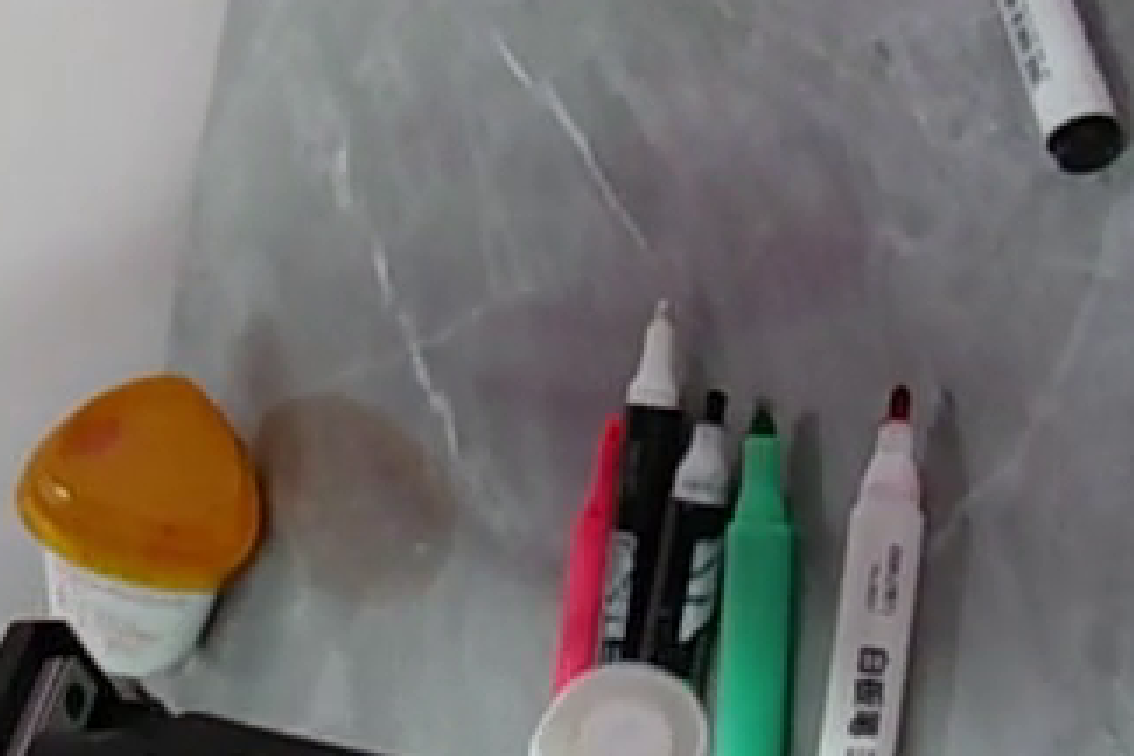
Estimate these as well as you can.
After flipping this image so left swaps with right, is the orange lid on the right or left?
Answer: Right.
Hit the orange lid from its right side, as seen in the image: would it move toward the picture's middle?
Answer: No.
